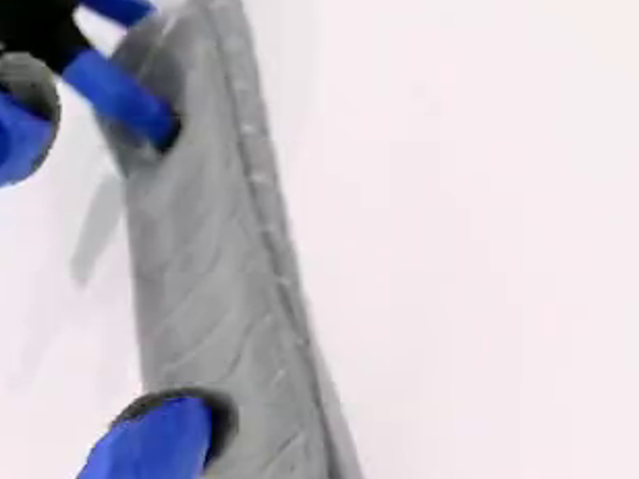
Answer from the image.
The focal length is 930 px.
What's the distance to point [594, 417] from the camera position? About 23.2 centimetres.
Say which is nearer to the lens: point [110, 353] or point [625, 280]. Point [625, 280].
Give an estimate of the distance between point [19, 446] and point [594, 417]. About 47.0 centimetres.
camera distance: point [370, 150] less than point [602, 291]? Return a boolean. False
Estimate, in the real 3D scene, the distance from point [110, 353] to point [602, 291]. About 33.7 centimetres.
